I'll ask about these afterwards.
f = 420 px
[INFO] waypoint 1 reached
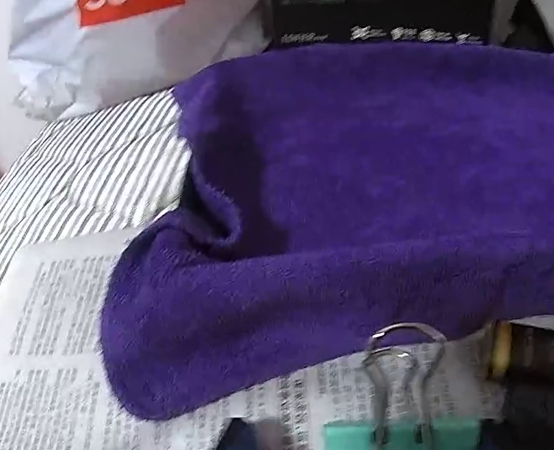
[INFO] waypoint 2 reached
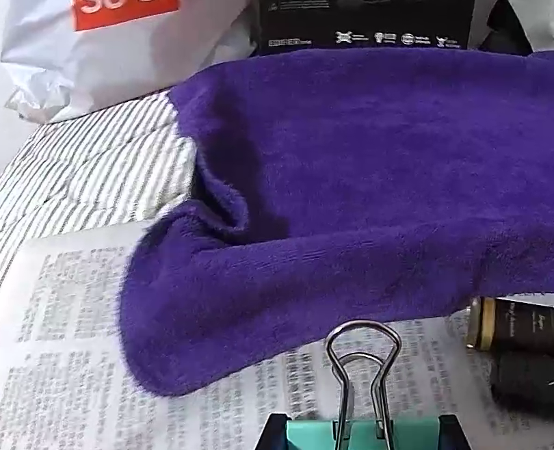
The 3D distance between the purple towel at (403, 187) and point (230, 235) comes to 9.8 cm.
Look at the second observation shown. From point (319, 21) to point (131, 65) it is 17.6 cm.
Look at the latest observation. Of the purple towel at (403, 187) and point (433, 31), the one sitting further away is point (433, 31).
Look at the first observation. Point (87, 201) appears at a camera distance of 24.0 cm.
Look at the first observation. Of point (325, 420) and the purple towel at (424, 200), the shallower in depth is point (325, 420).
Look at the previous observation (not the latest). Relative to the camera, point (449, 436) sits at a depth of 8.9 cm.
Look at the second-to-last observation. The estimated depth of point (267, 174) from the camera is 21.2 cm.
